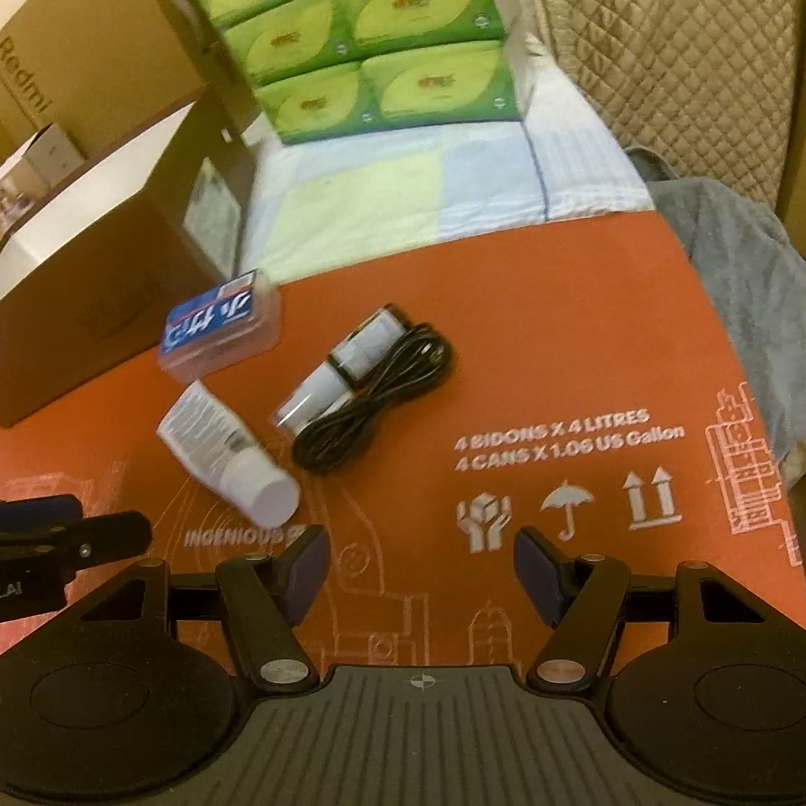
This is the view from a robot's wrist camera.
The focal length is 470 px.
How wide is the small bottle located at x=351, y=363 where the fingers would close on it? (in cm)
I'd say 2.3 cm.
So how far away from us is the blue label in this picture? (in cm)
Approximately 27.9 cm.
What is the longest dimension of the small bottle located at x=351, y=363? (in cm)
8.5 cm.
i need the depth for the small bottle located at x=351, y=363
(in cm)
Depth: 23.7 cm.
